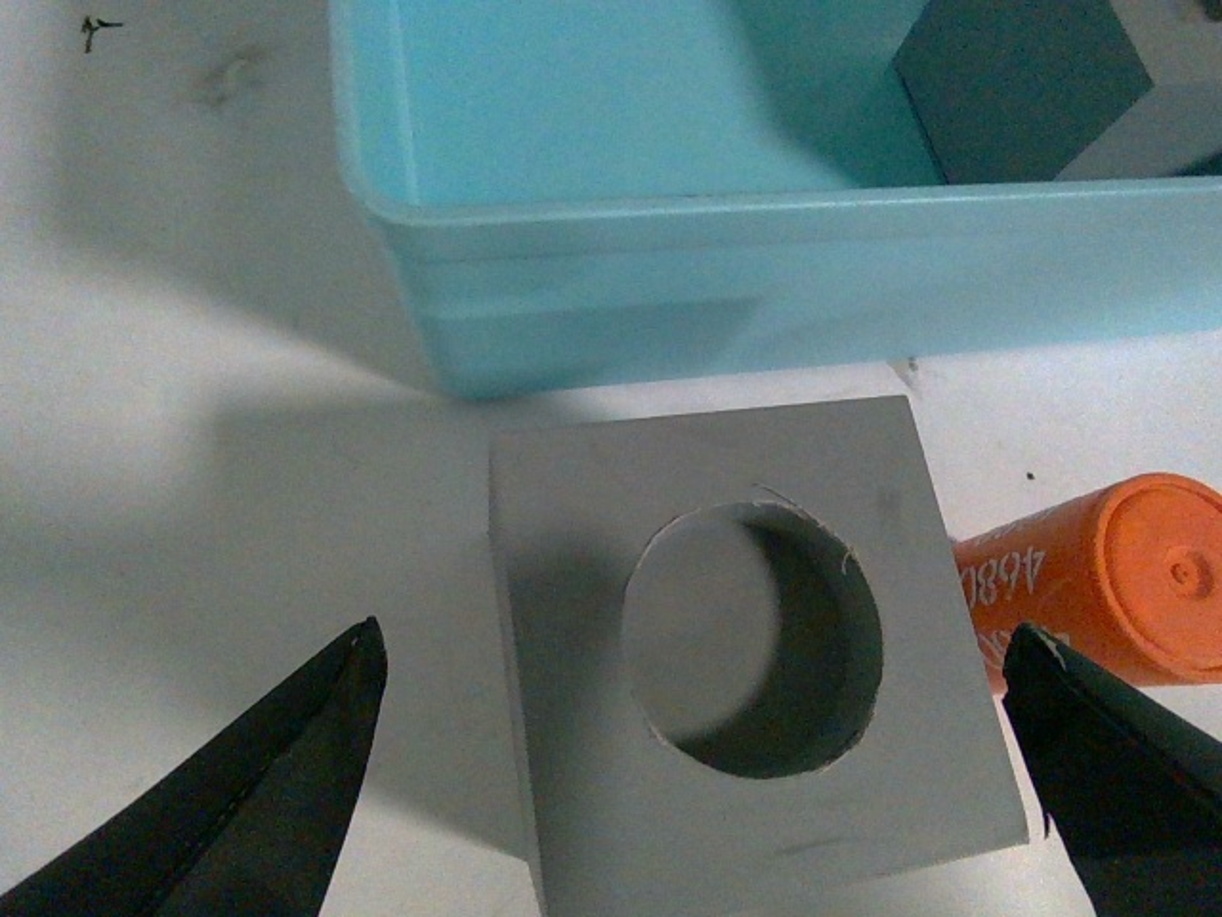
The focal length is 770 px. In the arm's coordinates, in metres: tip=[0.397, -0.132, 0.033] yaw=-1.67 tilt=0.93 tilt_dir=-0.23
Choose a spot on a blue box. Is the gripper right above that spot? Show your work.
Blue box: at (764, 230)
Where the gripper would land: (626, 667)
Gap right in the image: about 0.023 m
Gap up in the image: about 0.081 m
Image right, in the arm's axes = (cos(yaw), sin(yaw)) = (cos(-1.67), sin(-1.67)) = (-0.099, -0.995)
Image up, in the arm's axes = (-sin(yaw), cos(yaw)) = (0.995, -0.099)
Move = gap right * image right + gap up * image up = 0.023 * (-0.099, -0.995) + 0.081 * (0.995, -0.099) = (0.078, -0.031) m
New position = tip + move = (0.397, -0.132) + (0.078, -0.031) = (0.475, -0.163) m
Length of the move = sqrt(0.078^2 + (-0.031)^2) = 0.084 m
Lined up (within 0.02 m)? 0.084 >= 0.02, so no
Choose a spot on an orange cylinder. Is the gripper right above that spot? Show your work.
Orange cylinder: at (1117, 602)
Where the gripper would land: (626, 667)
Gap right in the image: about 0.104 m
Gap up in the image: about 0.017 m
Image right, in the arm's axes = (cos(yaw), sin(yaw)) = (cos(-1.67), sin(-1.67)) = (-0.099, -0.995)
Image up, in the arm's axes = (-sin(yaw), cos(yaw)) = (0.995, -0.099)
Move = gap right * image right + gap up * image up = 0.104 * (-0.099, -0.995) + 0.017 * (0.995, -0.099) = (0.007, -0.105) m
New position = tip + move = (0.397, -0.132) + (0.007, -0.105) = (0.404, -0.237) m
Length of the move = sqrt(0.007^2 + (-0.105)^2) = 0.105 m
Lined up (within 0.02 m)? 0.105 >= 0.02, so no
